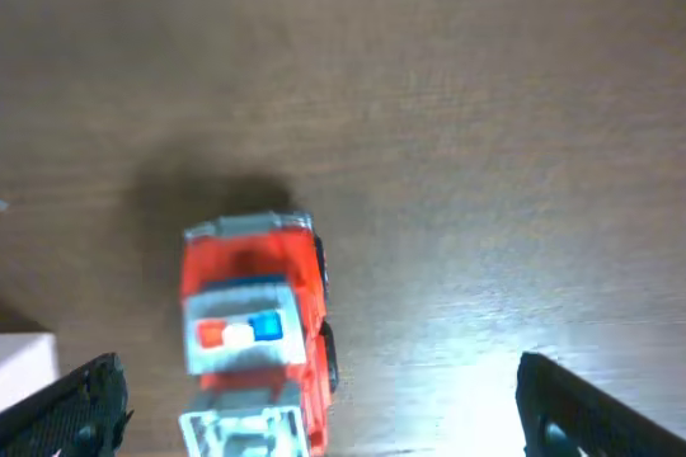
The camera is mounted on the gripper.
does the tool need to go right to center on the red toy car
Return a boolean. False
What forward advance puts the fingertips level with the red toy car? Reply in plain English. Roughly 0.039 meters.
